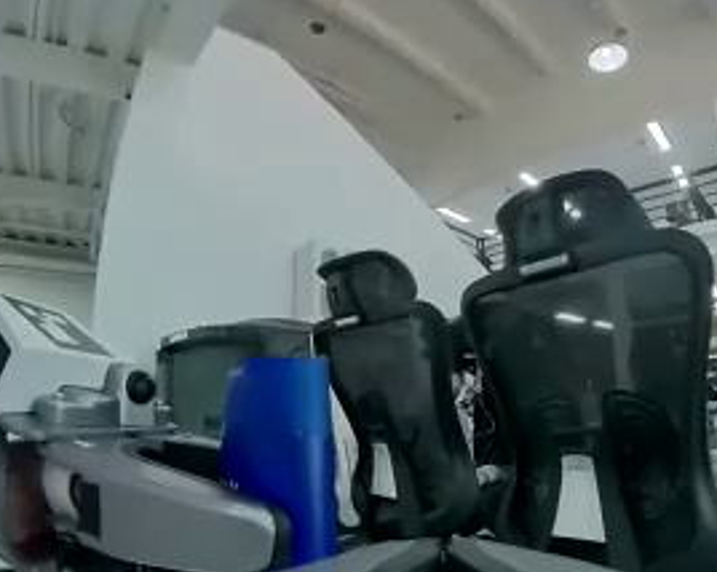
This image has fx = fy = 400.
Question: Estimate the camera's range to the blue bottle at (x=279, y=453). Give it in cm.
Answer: 14.2 cm.

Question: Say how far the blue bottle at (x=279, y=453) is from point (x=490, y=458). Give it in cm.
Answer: approx 117.8 cm

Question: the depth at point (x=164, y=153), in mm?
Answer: Roughly 1805 mm.

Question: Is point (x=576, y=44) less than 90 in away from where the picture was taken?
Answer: no

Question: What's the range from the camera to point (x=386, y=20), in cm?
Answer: Point (x=386, y=20) sits about 555.1 cm away.

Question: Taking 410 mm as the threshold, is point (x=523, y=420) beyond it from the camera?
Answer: yes

